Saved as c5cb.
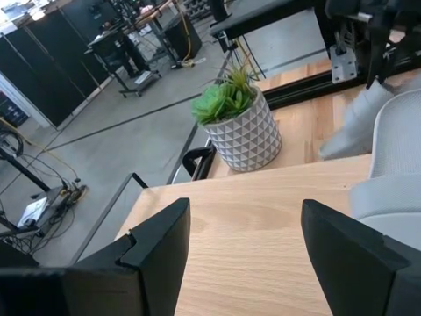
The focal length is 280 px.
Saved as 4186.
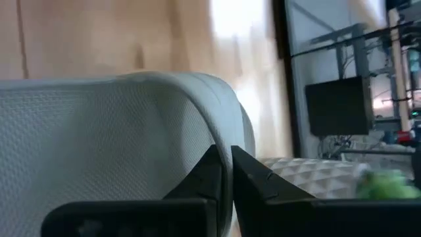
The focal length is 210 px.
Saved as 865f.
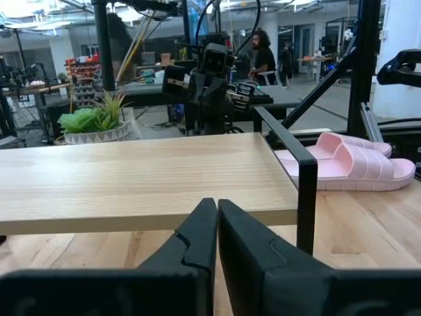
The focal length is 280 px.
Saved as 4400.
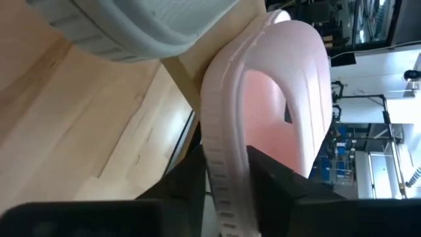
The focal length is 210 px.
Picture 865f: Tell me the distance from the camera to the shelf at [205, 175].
264 mm
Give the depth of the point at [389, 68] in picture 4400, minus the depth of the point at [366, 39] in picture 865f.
3394 mm
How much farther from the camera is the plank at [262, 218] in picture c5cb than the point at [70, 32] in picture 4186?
184 mm
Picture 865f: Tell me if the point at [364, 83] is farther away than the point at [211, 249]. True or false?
true
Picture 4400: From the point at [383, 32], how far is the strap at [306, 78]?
5197 mm
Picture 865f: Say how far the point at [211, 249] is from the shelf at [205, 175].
197 mm
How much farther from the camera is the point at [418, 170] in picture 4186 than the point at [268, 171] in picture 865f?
1971 mm
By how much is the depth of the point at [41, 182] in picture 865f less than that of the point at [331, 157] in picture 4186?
2399 mm
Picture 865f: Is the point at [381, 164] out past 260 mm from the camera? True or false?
true
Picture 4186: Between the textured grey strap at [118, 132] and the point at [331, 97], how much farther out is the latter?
2129 mm
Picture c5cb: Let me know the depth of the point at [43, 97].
4457 mm
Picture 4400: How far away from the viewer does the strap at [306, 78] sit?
113 mm
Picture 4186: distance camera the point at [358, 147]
2807 mm
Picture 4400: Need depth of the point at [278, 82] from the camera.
103 mm
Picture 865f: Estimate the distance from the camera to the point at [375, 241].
378 mm
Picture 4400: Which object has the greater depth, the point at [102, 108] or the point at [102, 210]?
the point at [102, 108]
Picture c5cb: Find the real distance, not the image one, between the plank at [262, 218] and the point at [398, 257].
289 mm
